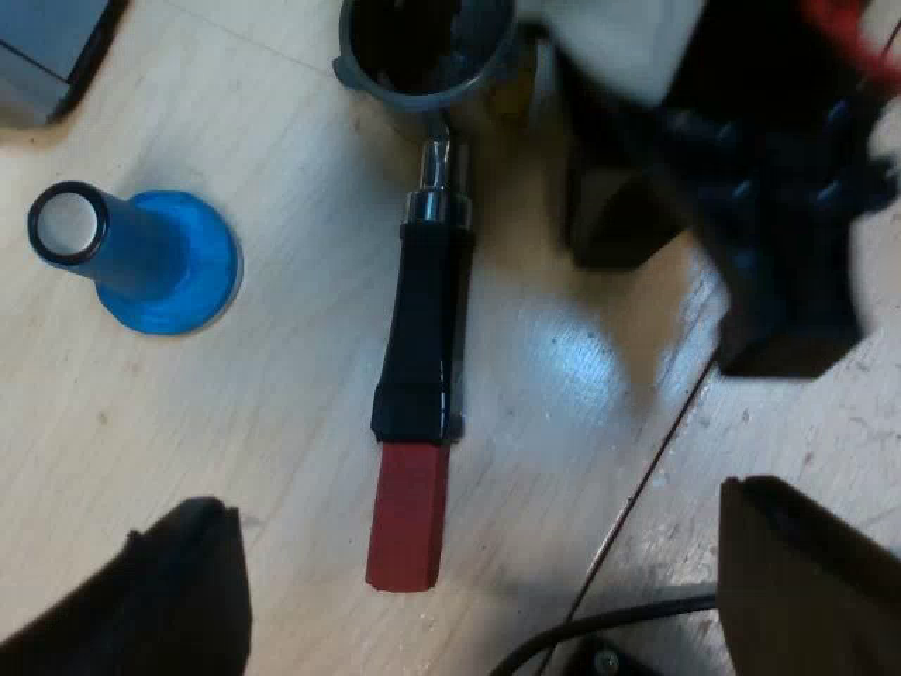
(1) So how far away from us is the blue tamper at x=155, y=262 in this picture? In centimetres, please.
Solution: About 26.7 centimetres
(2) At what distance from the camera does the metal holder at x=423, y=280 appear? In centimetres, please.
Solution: About 27.5 centimetres
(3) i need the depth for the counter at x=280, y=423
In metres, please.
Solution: About 0.299 metres
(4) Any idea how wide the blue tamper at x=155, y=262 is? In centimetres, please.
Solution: About 4.6 centimetres
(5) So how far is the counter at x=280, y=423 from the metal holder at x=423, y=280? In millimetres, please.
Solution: About 74 millimetres
